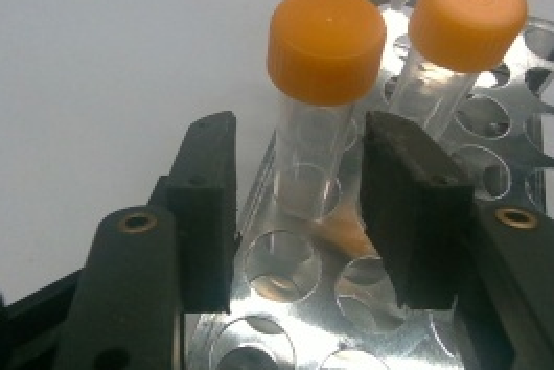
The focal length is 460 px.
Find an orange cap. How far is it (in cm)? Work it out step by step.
Pixel: (327, 24)
Endpoints: (270, 34), (378, 58)
Size in pixels = √((378 - 270)² + (58 - 34)²) = 111 px
True size ≈ 1.9 cm
Depth = focal length × true size / size in pixels = 460 × 1.9 / 111 = 7.9 cm
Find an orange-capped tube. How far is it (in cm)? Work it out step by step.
Pixel: (469, 13)
Endpoints: (410, 21), (488, 69)
Size in pixels = √((488 - 410)² + (69 - 21)²) = 92 px
True size ≈ 1.8 cm
Depth = focal length × true size / size in pixels = 460 × 1.8 / 92 = 9.0 cm
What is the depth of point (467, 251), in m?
0.07
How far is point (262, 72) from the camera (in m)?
0.25
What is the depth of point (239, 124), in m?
0.23
